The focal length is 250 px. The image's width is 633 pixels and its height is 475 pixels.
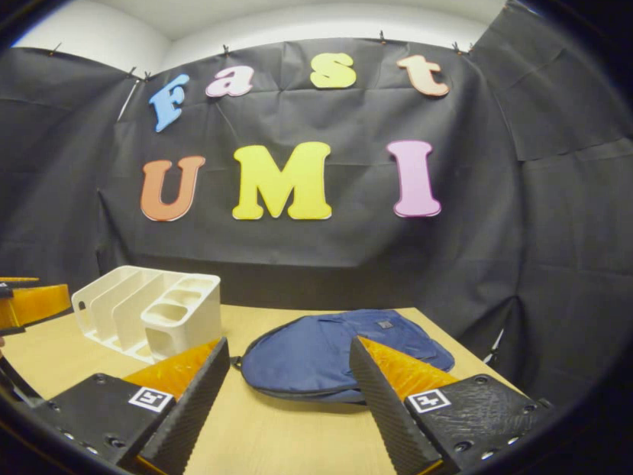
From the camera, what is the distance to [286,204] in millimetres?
831

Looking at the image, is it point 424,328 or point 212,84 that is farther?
point 212,84

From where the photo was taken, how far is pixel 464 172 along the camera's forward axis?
760 millimetres

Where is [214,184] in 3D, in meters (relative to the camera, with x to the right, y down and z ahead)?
(-0.381, -0.227, 0.837)

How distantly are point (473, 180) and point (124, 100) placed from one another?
1.670 metres

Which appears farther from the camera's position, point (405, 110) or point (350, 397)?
point (405, 110)

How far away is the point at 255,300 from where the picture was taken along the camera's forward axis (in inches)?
33.40

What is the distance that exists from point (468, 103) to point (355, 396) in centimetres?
118.3

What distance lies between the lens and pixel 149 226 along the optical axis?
2.709 feet

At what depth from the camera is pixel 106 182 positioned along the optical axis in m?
0.781

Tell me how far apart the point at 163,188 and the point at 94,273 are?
0.592 m

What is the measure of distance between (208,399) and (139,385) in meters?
0.036

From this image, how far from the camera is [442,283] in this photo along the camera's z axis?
0.823 m

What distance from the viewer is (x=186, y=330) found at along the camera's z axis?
0.371 m

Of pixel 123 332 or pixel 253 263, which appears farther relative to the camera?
pixel 253 263

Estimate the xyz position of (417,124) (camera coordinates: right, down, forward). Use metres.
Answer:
(0.401, -0.486, 0.789)

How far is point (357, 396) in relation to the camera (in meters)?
0.309
